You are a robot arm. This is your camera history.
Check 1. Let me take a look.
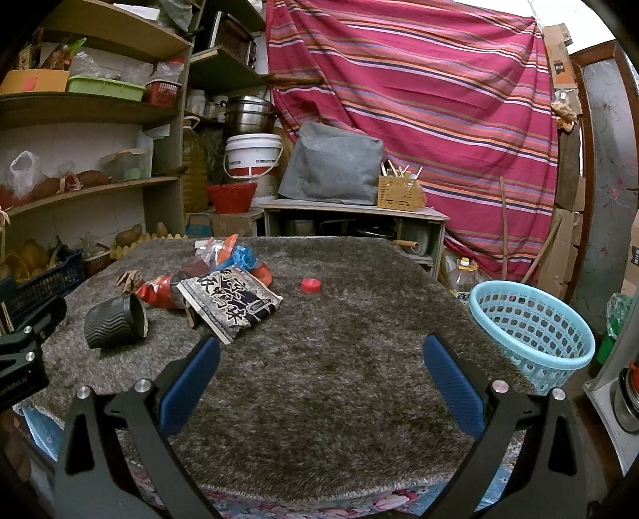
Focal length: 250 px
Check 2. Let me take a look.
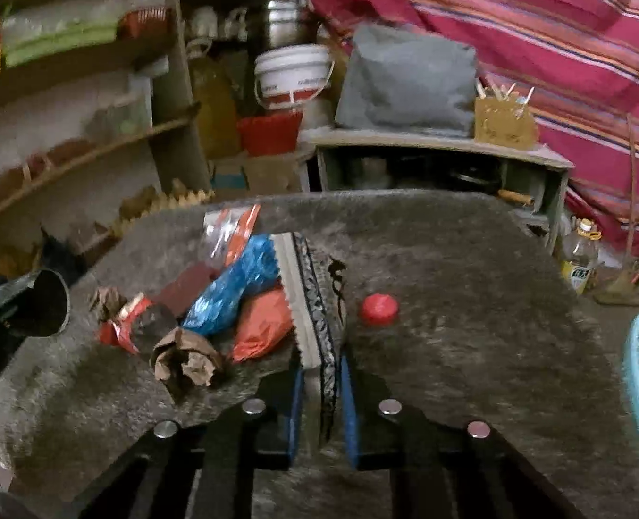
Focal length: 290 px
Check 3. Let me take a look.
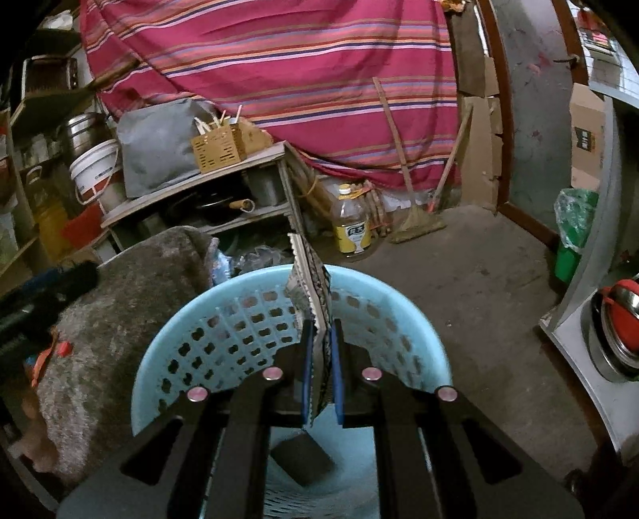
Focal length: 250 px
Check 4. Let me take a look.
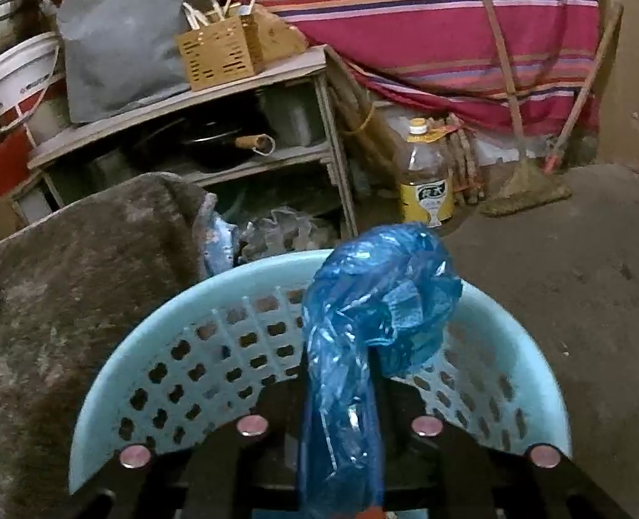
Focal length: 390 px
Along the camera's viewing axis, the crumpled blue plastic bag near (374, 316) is 11 cm out.
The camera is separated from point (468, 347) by 21 cm.
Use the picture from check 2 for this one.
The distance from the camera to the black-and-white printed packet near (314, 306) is 11 cm.
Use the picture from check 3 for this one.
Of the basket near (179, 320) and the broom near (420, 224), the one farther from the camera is the broom.
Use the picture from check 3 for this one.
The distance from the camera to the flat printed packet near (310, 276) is 12 cm.
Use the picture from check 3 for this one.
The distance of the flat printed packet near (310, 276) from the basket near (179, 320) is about 17 cm.
